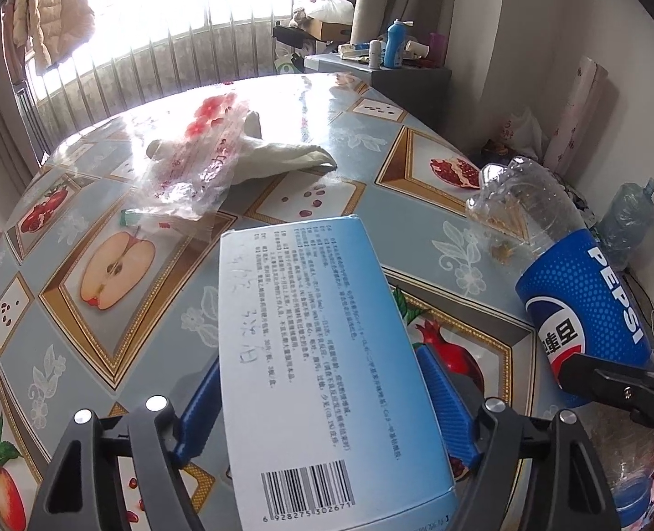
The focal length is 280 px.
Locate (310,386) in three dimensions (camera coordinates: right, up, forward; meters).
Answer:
(-0.004, -0.031, 0.068)

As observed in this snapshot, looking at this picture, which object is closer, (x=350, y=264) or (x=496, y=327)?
(x=350, y=264)

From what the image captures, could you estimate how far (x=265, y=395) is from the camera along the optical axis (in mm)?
65

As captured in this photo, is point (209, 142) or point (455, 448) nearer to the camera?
point (455, 448)

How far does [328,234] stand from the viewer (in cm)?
10.5

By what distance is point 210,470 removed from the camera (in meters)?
0.088

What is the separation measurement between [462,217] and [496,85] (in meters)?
1.260

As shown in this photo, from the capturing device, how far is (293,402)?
0.065 m

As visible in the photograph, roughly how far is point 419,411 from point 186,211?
16.7cm

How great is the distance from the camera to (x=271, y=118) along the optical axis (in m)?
0.284

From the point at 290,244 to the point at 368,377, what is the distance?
0.176ft

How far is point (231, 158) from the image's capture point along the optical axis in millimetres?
174

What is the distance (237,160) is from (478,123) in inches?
51.47

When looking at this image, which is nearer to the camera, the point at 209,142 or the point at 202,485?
the point at 202,485

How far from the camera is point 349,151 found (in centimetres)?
23.8

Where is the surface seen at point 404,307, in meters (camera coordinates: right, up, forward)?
(0.041, -0.022, 0.142)

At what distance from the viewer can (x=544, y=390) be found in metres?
0.109
